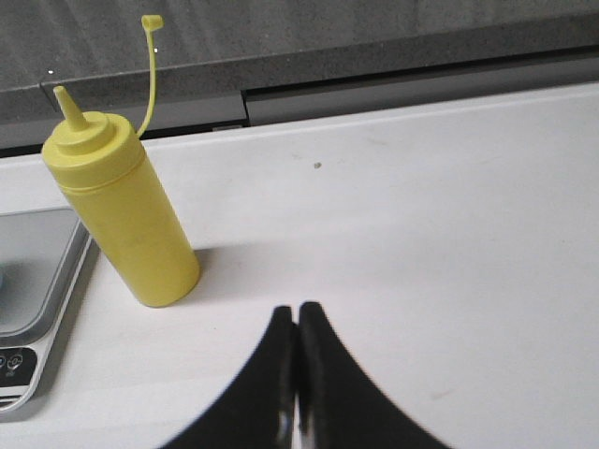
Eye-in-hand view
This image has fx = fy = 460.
1. Is it the spot at (311, 181) or the spot at (140, 275) that's farther from the camera? Reply in plain English.
It's the spot at (311, 181).
2. Which object has the greater depth, the spot at (539, 52) or the spot at (89, 115)? Reply in plain English.
Probably the spot at (539, 52).
3. How far into the scene is the spot at (494, 132), counting from the camera in cm? Reply in plain English.
Its depth is about 51.3 centimeters.
4. For the spot at (135, 38) and the spot at (284, 391), whose distance to the camera is larger? Reply in plain English.
That's the spot at (135, 38).
5. how far away is the spot at (311, 181) from the spot at (135, 38)
(in cm) Reply in plain English.
Close to 30.4 centimeters.
